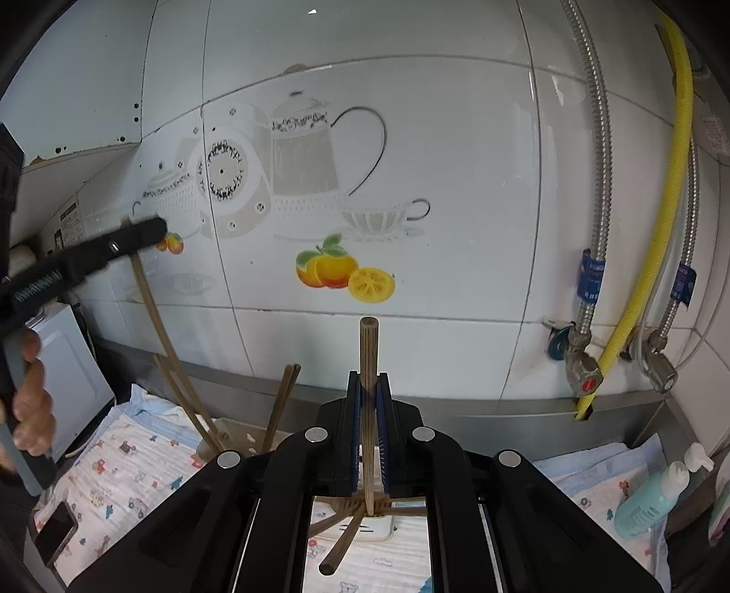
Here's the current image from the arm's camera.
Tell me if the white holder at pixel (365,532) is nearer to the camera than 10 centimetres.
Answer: No
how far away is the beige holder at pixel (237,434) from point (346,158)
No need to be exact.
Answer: 29 centimetres
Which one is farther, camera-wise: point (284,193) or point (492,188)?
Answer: Point (284,193)
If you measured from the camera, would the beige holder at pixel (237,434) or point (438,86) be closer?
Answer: Point (438,86)
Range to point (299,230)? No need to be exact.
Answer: 26 centimetres
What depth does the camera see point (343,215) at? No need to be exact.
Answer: 24 centimetres
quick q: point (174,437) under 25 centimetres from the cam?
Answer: No
